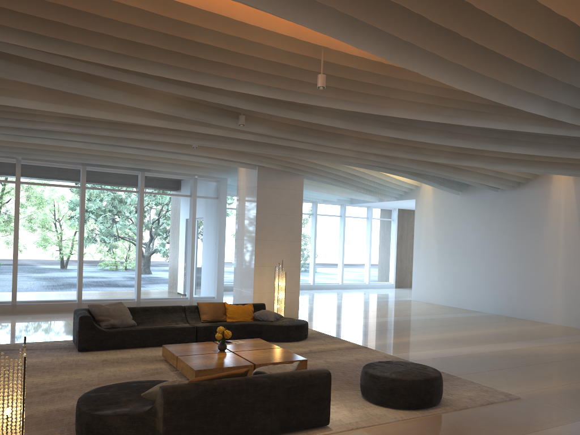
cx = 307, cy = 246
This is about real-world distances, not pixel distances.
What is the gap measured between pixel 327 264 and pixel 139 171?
962cm

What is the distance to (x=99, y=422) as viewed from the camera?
4.28 m

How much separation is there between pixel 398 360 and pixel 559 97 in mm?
4448

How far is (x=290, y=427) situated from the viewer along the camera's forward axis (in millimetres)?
4756

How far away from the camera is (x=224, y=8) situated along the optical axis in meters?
4.65

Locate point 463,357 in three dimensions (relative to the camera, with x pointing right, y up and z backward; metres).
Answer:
(2.64, -1.88, -8.51)

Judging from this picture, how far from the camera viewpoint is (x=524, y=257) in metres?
13.6

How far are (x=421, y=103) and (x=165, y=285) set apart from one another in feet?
30.1

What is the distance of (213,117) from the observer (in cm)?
704

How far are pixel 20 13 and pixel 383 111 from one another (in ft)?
13.1

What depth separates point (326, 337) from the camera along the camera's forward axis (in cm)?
983

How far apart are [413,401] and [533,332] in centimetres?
702

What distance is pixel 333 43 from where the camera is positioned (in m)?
5.35

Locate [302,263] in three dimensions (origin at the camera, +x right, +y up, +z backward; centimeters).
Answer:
(-18, -68, -1996)

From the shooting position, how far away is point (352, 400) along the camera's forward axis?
5890mm

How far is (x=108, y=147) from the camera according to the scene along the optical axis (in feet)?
32.1

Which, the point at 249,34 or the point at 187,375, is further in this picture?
the point at 187,375

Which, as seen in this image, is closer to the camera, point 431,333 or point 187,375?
point 187,375

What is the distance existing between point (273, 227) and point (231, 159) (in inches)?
88.9

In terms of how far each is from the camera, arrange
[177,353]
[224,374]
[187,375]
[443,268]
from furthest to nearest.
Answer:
1. [443,268]
2. [177,353]
3. [187,375]
4. [224,374]

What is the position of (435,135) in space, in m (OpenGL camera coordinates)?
(2.01, 1.73, -7.86)

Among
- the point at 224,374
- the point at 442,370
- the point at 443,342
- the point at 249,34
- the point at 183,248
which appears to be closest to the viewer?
the point at 224,374

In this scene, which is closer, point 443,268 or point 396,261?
point 443,268
